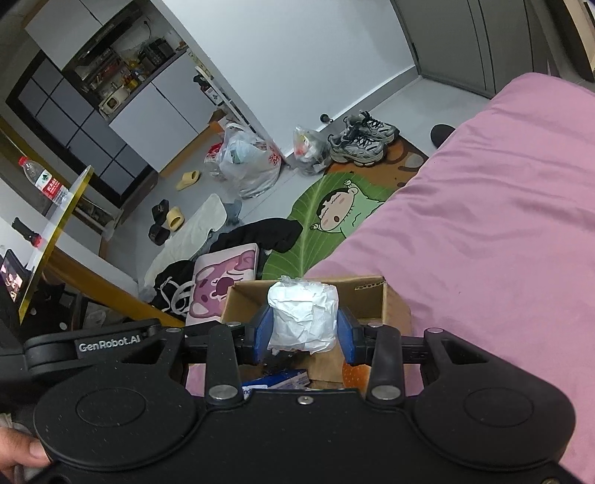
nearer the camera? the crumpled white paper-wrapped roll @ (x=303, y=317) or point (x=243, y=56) I'd say the crumpled white paper-wrapped roll @ (x=303, y=317).
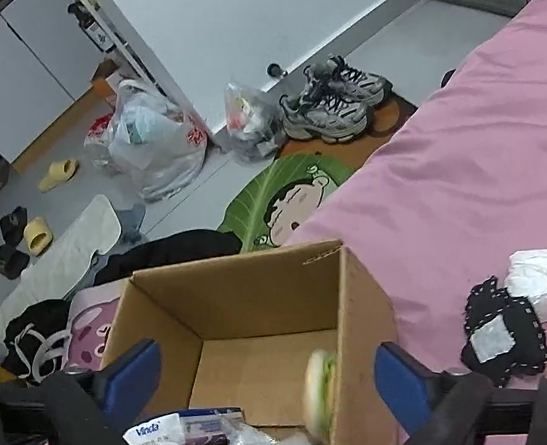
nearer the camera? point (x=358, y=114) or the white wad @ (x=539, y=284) I'd say the white wad @ (x=539, y=284).
